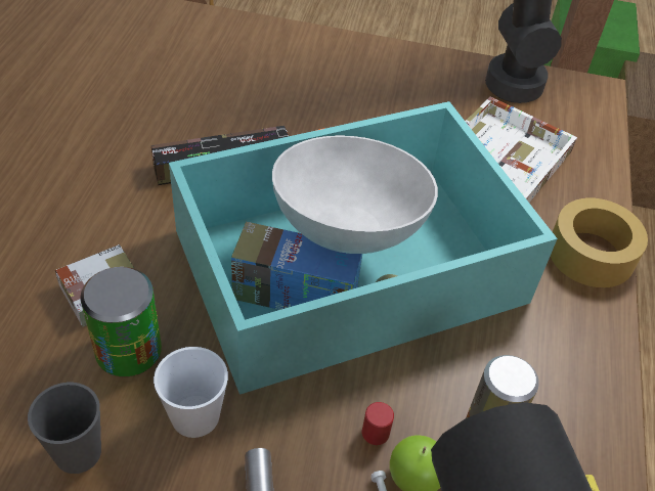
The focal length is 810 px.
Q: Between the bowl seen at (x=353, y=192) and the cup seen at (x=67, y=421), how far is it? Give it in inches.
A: Roughly 16.8 in.
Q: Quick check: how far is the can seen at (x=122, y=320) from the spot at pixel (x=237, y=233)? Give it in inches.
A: Roughly 10.4 in.
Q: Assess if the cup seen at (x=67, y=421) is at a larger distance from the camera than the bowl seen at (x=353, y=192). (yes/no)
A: No.
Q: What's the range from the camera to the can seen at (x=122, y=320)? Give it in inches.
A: Roughly 32.3 in.
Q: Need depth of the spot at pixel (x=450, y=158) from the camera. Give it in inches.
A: Roughly 42.8 in.
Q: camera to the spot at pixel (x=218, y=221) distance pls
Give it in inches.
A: Roughly 41.4 in.
